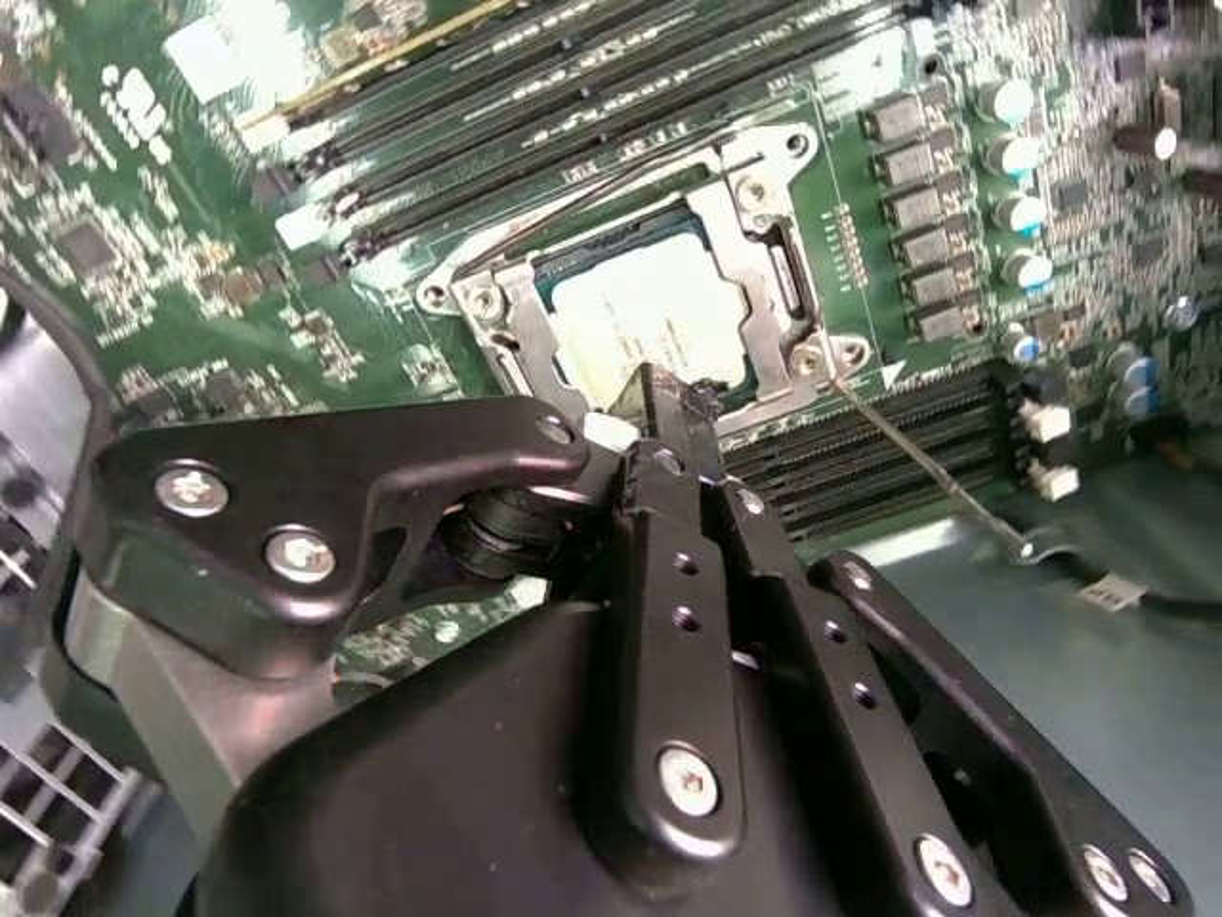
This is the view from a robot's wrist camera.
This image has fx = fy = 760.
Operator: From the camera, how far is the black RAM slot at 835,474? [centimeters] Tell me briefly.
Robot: Maybe 21.7 cm.
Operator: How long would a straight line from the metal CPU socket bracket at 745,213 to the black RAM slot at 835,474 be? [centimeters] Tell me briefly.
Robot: Roughly 8.1 cm.
